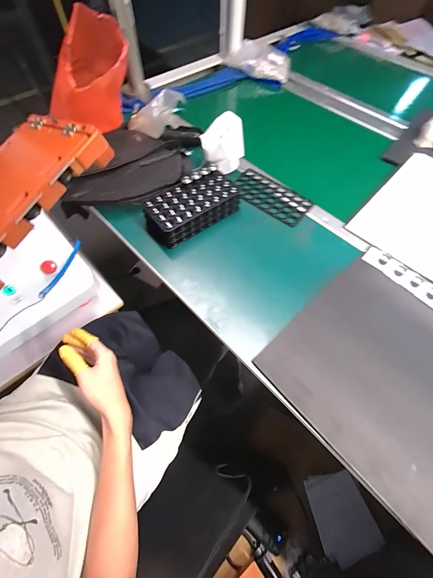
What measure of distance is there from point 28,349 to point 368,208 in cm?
89.3

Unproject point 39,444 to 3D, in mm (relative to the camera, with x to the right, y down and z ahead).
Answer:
(-271, 237, 406)

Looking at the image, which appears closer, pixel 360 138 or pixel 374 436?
pixel 374 436

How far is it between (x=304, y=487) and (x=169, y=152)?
0.99 m

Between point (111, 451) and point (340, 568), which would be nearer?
point (111, 451)

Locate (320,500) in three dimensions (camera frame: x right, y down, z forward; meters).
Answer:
(0.293, 0.590, 0.735)

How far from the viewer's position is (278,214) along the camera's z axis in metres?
0.58

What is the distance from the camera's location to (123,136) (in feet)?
2.06

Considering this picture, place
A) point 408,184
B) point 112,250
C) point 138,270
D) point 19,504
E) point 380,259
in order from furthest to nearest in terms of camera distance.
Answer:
point 138,270 > point 112,250 > point 408,184 > point 380,259 > point 19,504

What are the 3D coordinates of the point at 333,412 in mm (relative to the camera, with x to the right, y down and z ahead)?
(177, 186, 393)

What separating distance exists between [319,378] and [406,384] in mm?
155

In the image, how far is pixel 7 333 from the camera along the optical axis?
567mm

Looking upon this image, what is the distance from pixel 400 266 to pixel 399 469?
13.41 inches

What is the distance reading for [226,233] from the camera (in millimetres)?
562

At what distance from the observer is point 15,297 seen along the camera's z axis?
564mm

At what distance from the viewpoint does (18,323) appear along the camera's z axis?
22.61 inches

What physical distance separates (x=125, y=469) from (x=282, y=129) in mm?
1104

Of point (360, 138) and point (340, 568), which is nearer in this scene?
point (340, 568)

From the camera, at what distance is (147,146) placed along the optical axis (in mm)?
634

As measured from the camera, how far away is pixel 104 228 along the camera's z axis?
939 millimetres

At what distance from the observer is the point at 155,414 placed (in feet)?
1.68

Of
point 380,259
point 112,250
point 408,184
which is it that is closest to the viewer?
point 380,259

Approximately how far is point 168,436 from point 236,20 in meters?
1.34
